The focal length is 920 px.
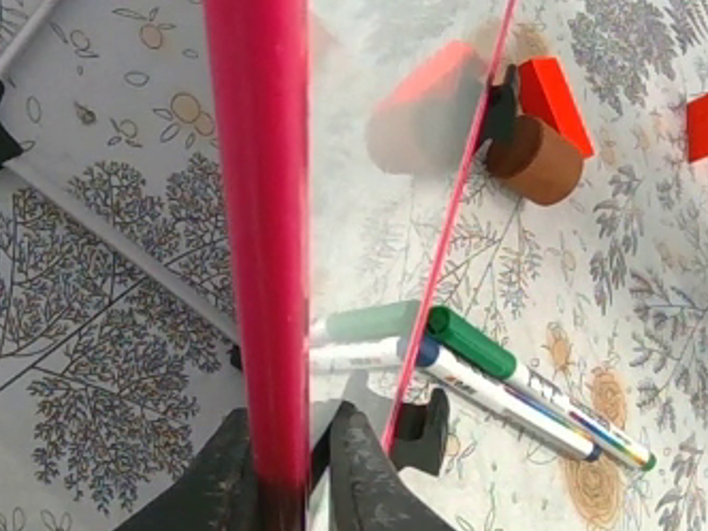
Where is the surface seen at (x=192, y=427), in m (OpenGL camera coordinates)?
(-0.044, -0.044, -0.246)

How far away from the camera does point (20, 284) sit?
223 mm

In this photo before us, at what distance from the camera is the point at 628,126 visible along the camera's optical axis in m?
0.509

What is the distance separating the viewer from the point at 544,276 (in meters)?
0.401

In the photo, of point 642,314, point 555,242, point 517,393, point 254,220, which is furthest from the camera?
point 642,314

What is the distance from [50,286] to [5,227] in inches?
0.73

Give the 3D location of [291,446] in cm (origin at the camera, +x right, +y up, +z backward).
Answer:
(-0.7, -2.1, -10.4)

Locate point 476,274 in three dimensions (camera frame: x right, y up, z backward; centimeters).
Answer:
(4.8, -0.4, -36.5)

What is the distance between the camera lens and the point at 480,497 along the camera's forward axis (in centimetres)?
32.3

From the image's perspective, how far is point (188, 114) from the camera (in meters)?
0.283

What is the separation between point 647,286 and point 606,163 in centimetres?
6.6

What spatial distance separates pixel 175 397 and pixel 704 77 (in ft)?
1.611

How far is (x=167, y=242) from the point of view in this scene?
0.854 feet

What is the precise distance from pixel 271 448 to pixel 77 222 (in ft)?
0.507

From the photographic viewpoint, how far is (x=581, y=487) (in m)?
0.370

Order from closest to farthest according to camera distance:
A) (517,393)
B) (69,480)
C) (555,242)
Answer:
(69,480) < (517,393) < (555,242)

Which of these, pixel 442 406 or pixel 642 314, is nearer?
pixel 442 406

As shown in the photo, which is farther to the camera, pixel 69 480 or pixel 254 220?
pixel 69 480

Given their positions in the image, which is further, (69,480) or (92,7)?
(92,7)

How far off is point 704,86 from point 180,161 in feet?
1.468

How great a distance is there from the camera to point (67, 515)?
0.698 feet

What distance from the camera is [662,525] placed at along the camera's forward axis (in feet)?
1.330

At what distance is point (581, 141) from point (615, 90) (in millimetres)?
94
